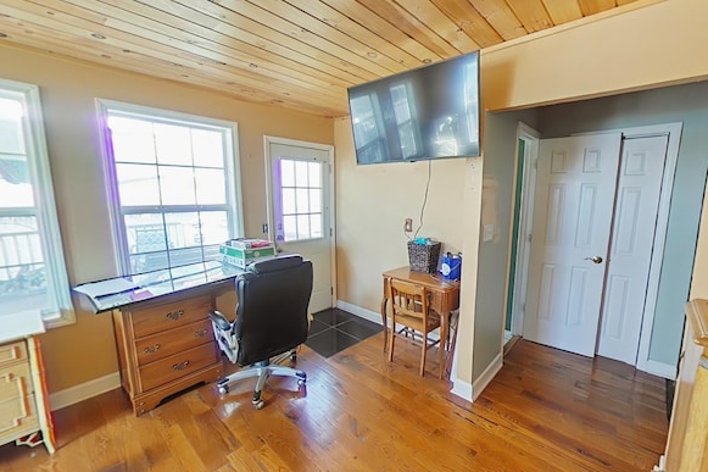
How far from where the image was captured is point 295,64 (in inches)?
83.0

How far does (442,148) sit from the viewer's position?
1.98 meters

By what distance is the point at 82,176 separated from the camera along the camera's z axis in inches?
86.2

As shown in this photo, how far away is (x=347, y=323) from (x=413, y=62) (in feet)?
8.52

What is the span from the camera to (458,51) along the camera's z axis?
6.21 ft

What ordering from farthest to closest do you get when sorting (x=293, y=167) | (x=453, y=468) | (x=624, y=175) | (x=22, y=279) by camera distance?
(x=293, y=167) → (x=624, y=175) → (x=22, y=279) → (x=453, y=468)

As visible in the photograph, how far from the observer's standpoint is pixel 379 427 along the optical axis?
6.39 ft

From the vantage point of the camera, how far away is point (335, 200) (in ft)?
12.4

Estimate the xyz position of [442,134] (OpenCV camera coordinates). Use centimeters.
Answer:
(56, -63, 195)

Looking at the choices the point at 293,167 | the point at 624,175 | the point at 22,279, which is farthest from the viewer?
the point at 293,167

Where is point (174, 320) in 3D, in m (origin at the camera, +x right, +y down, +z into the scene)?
(-1.22, 0.58, 2.21)

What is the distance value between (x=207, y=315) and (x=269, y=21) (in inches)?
74.8

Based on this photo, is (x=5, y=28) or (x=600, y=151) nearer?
(x=5, y=28)

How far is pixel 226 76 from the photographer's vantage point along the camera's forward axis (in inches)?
92.4

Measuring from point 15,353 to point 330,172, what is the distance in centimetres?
283

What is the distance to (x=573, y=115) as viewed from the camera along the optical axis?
262 cm

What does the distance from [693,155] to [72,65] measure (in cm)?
423

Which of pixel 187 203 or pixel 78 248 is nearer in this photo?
pixel 78 248

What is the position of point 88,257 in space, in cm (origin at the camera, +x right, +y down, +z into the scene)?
(-182, 15, 225)

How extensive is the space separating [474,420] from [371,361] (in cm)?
97

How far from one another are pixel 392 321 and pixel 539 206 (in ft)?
5.63

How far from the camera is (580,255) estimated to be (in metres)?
2.65

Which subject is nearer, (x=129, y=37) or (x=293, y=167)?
(x=129, y=37)
